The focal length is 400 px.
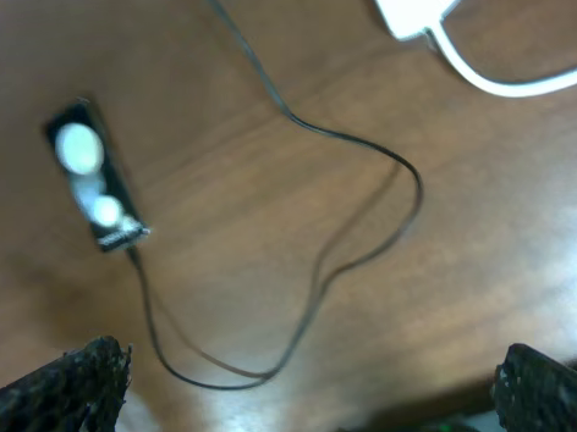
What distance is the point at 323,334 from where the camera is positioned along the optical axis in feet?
1.336

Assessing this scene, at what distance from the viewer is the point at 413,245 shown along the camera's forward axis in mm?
364

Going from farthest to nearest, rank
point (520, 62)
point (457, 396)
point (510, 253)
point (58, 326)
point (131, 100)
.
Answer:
point (58, 326) > point (131, 100) > point (457, 396) > point (510, 253) > point (520, 62)

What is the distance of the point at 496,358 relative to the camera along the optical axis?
13.99 inches

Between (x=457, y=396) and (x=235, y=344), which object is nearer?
(x=457, y=396)

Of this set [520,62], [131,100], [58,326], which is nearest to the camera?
[520,62]

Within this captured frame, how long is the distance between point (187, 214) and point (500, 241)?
12.30 inches

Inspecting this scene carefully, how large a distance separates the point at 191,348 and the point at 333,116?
30.3cm

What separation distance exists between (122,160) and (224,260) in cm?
16.0

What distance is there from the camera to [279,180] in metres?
0.396

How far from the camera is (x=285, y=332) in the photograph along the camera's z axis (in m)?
0.421

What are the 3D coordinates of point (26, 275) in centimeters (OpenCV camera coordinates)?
(-33.2, 7.6, 52.6)

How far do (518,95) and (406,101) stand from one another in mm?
91

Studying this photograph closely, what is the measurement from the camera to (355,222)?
1.241ft

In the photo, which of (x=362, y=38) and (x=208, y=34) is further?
(x=208, y=34)

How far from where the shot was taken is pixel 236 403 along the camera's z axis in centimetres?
45.4

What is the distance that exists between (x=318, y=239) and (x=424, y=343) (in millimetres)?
144

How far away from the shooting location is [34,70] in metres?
0.470

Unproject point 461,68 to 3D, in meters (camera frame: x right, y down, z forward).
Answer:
(0.142, -0.120, 0.314)

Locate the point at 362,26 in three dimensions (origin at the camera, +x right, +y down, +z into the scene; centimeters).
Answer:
(6.6, -16.9, 34.8)

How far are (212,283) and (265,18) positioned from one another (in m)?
0.275

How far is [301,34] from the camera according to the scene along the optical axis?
36.7 cm

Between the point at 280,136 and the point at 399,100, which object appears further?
the point at 280,136
